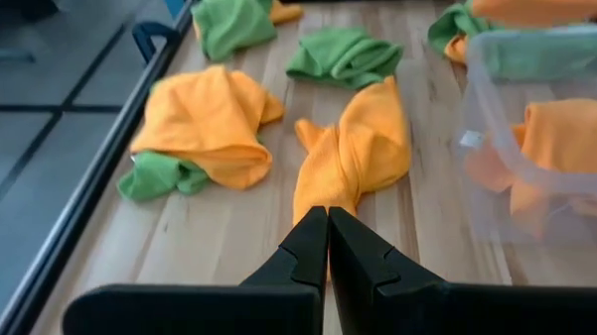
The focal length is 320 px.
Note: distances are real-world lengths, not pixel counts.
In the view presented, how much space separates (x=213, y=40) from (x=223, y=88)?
17.8 cm

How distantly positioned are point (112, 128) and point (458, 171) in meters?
0.501

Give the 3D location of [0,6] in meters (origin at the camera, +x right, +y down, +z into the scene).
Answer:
(-2.726, -1.476, 2.938)

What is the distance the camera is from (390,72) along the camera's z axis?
51.8cm

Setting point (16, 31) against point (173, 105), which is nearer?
point (173, 105)

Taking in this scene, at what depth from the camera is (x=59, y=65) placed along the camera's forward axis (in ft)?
7.486

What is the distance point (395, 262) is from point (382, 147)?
0.340 meters

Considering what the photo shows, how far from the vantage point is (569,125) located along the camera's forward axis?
30.9 centimetres

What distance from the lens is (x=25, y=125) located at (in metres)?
1.918

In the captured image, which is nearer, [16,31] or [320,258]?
[320,258]

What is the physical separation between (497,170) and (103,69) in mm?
2501

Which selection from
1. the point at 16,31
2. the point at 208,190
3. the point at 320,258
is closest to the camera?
the point at 320,258

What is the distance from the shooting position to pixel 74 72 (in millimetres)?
2209

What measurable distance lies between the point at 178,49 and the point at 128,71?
1804 millimetres

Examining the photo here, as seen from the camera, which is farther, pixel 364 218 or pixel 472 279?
pixel 364 218

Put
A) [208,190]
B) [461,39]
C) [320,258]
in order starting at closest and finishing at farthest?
[320,258]
[208,190]
[461,39]

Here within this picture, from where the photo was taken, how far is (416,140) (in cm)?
44.1

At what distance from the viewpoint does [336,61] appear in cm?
49.9

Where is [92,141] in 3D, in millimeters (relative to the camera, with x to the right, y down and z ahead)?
(-1137, -145, 1770)

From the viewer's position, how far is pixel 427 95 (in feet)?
1.609

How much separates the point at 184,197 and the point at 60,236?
15.1 centimetres

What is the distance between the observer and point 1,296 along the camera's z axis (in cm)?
128.0

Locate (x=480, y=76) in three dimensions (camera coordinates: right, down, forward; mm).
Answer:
(165, -82, 289)
